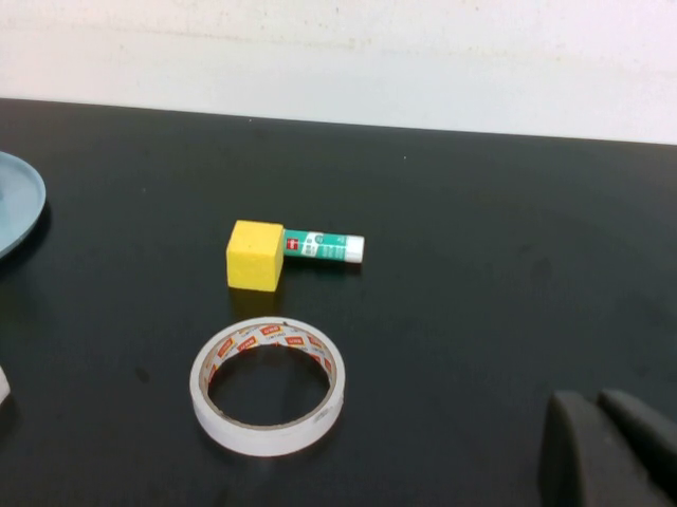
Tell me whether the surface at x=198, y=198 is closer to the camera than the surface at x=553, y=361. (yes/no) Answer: No
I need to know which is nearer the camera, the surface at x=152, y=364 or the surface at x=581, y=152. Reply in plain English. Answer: The surface at x=152, y=364, it seems.
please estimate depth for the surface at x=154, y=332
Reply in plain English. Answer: Estimated at 45.6 cm.
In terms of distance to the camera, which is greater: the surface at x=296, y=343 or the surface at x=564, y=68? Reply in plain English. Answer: I'd go with the surface at x=564, y=68.
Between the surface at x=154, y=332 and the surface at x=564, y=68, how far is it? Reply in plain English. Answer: My estimate is 49.7 cm.
